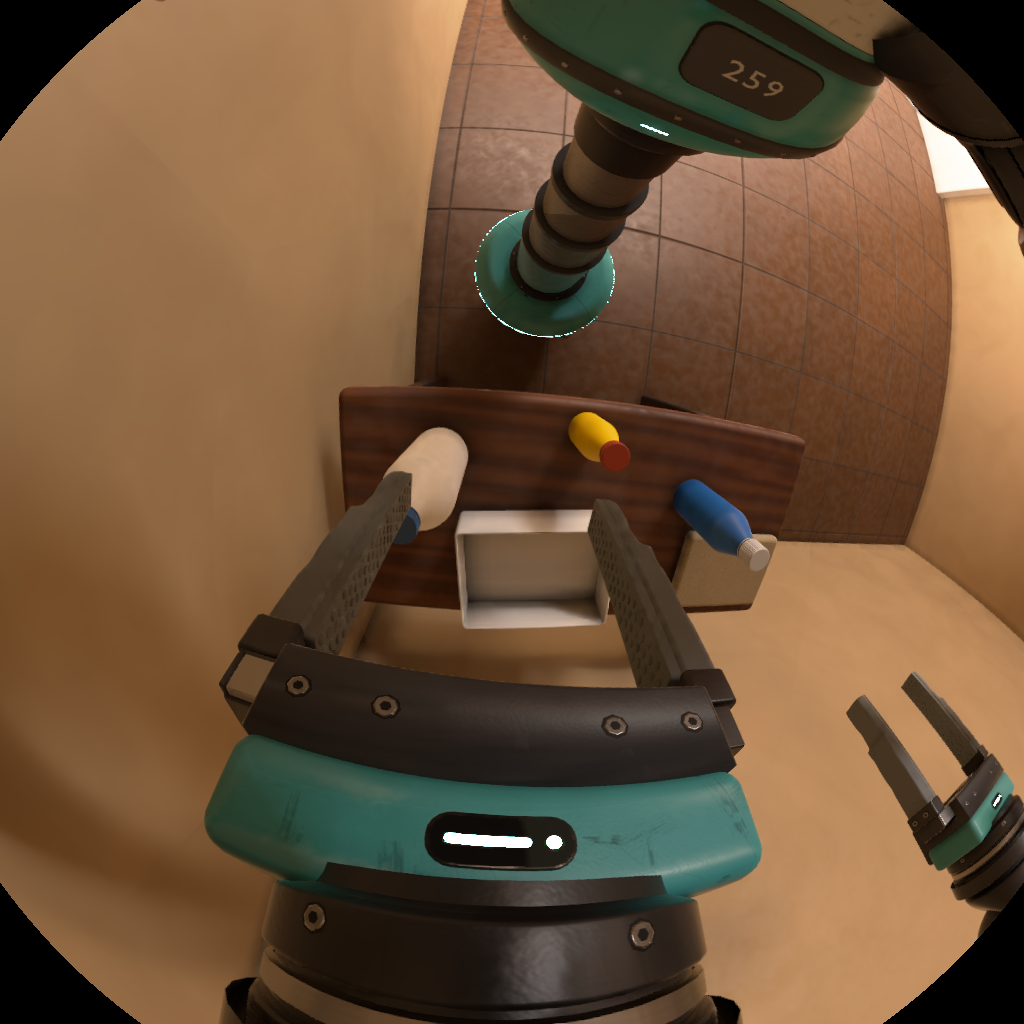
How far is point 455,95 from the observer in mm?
801

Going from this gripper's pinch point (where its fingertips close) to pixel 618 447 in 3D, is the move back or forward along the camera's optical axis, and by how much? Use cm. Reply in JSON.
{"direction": "forward", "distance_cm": 24.2}

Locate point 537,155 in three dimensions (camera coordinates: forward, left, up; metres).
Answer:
(0.938, -0.091, 1.275)

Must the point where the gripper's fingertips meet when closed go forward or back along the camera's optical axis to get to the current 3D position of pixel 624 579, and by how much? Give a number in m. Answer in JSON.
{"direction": "back", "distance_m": 0.049}

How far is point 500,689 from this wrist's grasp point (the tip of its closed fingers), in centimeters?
11.4

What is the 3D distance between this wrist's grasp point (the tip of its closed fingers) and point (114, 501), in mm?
308

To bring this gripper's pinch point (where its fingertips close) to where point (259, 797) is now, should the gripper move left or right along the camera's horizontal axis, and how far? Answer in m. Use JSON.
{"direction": "left", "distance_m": 0.029}

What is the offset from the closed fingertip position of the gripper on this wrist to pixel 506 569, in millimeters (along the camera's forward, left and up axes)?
(479, 5, -103)

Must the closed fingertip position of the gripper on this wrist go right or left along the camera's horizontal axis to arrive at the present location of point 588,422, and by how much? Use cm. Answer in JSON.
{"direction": "right", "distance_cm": 10.5}

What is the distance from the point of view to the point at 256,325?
1.147 ft

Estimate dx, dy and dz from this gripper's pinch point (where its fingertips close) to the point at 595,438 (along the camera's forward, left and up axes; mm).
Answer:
(284, -106, 86)

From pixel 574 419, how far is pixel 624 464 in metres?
0.15

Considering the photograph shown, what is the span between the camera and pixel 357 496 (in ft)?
1.94

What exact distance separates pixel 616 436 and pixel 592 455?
0.04m

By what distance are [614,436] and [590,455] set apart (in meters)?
0.04

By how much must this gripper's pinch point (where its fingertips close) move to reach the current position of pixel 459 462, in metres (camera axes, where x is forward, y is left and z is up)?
(0.305, 0.062, 0.058)

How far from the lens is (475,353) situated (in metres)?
1.24

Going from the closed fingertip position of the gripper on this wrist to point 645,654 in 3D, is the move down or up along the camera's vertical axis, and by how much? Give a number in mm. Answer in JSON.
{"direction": "down", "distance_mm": 43}

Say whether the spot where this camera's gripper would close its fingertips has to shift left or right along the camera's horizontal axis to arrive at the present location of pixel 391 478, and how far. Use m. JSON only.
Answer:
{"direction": "left", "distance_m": 0.045}

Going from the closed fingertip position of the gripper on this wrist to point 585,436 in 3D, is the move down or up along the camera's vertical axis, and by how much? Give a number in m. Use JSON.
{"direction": "up", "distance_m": 0.092}
